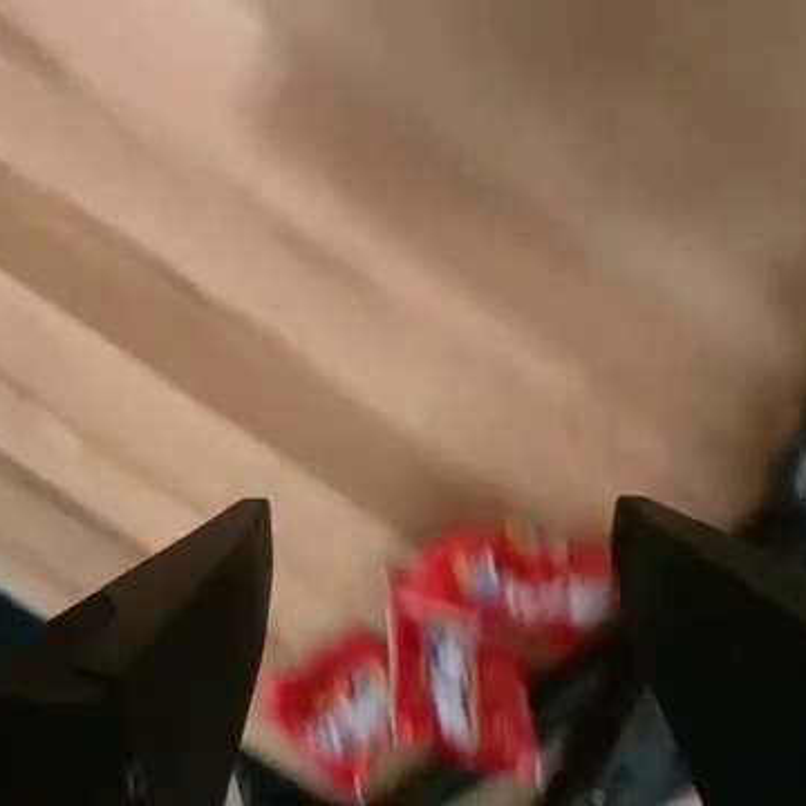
For alignment with the red packet at [332, 706], would you move the gripper left or right? -> Left.
In this picture, how far from the camera is the red packet at [332, 706]? In cm, please. -> ~32.7 centimeters.
Based on the hand-eye camera, up or down to aim at the red packet at [332, 706]? -> Down.
